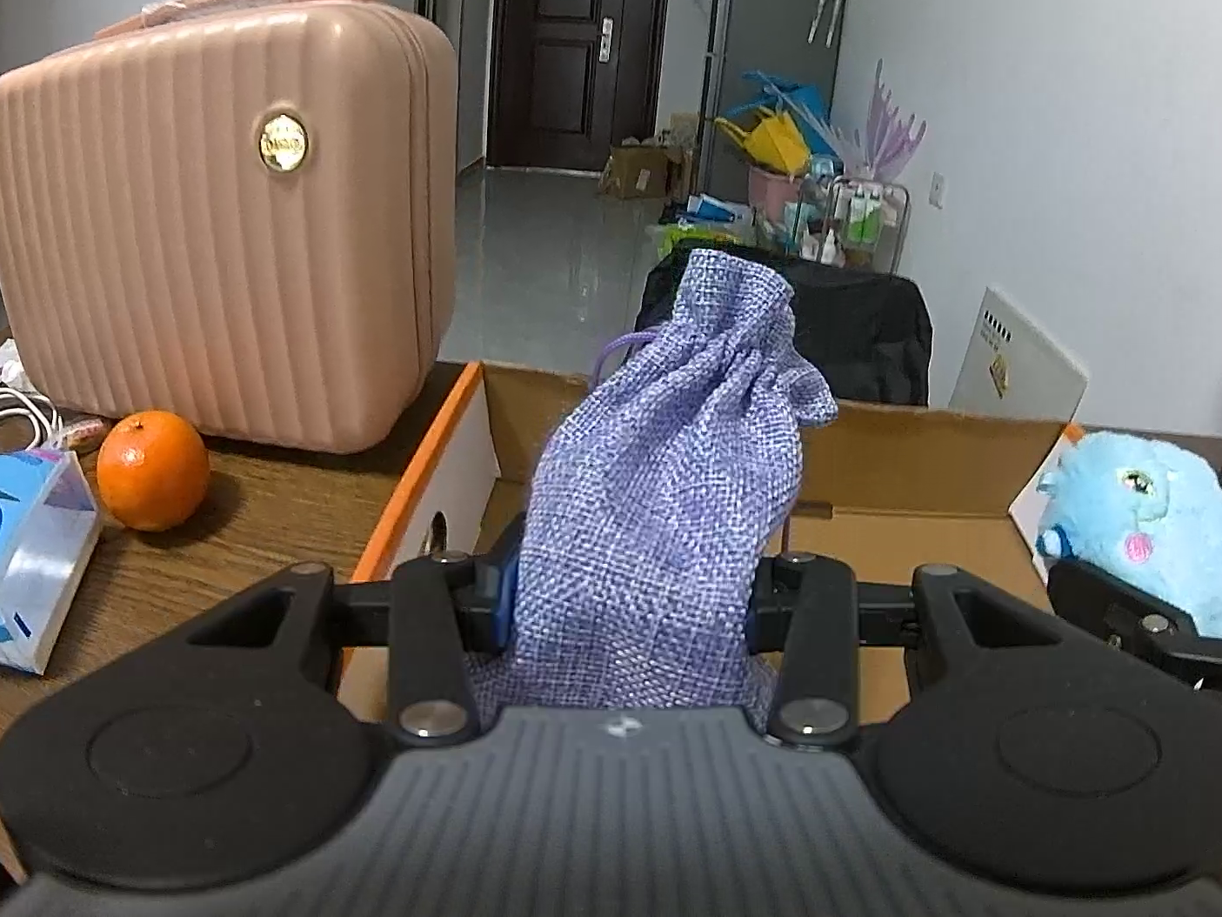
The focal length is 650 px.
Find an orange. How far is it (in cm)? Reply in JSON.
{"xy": [152, 471], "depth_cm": 24.7}
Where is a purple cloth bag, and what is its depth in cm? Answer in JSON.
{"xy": [661, 484], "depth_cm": 12.1}
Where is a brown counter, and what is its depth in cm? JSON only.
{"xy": [222, 571], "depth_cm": 25.2}
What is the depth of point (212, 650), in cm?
6.3
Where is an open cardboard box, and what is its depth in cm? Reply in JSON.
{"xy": [909, 458], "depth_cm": 31.9}
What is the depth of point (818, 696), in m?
0.064
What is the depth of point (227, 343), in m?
0.287
